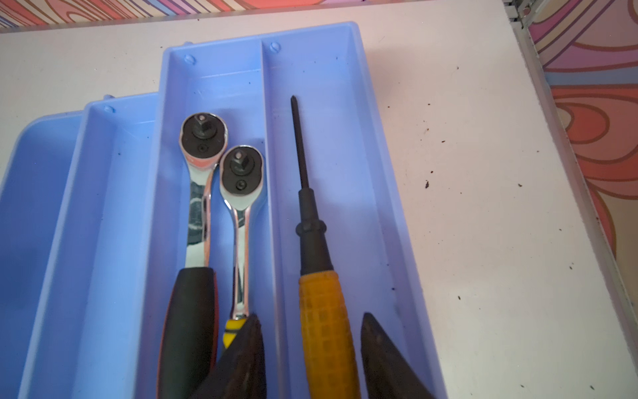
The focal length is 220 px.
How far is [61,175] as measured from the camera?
0.764ft

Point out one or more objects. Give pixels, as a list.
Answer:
- yellow screwdriver [322,297]

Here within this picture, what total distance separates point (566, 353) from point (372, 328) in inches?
9.05

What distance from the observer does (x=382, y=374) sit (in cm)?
6.7

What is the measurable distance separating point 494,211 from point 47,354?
14.15 inches

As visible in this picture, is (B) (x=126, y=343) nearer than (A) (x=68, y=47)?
Yes

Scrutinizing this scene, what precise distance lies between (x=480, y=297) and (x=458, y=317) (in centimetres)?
2.8

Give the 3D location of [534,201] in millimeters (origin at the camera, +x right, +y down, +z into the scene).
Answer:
(229, 2, 223)

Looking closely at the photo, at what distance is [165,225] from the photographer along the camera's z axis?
0.117 m

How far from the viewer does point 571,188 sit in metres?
0.225

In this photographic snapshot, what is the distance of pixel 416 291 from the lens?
93mm

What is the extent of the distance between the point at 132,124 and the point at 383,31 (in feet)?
1.051

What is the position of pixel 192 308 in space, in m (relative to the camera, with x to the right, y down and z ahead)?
(-0.051, 0.046, 0.101)

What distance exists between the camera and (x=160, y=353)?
9.6 cm

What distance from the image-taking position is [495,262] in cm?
20.9

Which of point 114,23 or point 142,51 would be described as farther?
point 114,23

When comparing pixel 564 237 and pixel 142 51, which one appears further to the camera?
pixel 142 51

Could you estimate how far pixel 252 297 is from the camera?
11.1 cm
